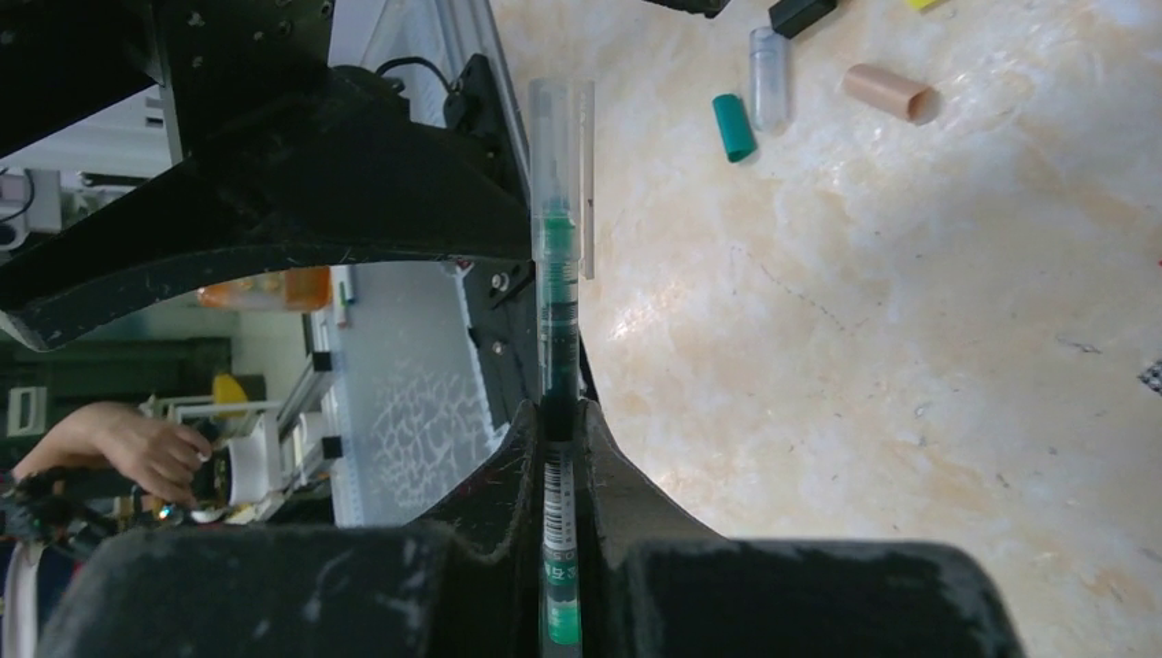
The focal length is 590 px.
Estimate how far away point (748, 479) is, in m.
0.278
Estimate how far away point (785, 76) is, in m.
0.259
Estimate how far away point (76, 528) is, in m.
0.712
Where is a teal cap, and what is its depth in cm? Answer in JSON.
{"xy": [736, 133], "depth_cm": 27.2}
